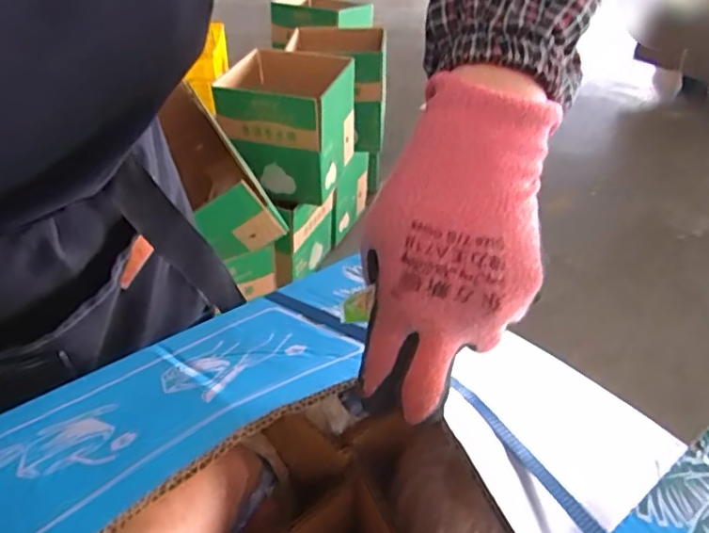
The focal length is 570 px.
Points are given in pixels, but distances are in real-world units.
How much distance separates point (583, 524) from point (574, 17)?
0.748 feet

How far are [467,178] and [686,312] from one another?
1.808 m

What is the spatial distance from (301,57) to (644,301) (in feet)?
4.393

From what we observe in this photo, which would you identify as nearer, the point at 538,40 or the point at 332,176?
the point at 538,40

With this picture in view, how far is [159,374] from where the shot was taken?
35.4 cm

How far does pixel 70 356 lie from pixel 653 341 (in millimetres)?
1886

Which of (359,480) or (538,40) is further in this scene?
(359,480)

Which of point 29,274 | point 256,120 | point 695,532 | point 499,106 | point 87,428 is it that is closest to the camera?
point 499,106

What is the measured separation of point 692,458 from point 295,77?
1.421 m

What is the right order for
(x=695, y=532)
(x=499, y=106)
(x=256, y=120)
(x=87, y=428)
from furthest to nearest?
(x=256, y=120)
(x=87, y=428)
(x=695, y=532)
(x=499, y=106)

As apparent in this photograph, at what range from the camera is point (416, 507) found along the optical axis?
1.121 feet

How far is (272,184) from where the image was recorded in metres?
1.455

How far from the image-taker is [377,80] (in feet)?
5.180

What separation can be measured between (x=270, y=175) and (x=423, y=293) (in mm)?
1248

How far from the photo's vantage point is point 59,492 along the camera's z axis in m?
0.262

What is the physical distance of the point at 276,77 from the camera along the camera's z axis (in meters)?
1.551

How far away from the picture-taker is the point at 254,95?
1.388 meters

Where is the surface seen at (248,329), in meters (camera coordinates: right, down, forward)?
(-0.072, 0.042, 0.390)

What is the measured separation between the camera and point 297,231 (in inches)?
59.30

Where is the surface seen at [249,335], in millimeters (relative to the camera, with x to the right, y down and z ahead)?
(-70, 46, 382)

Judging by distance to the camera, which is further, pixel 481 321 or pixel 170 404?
pixel 170 404

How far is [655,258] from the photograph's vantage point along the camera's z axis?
1.903 m

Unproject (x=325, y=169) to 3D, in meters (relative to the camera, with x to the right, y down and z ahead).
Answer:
(-0.072, -0.245, 1.449)
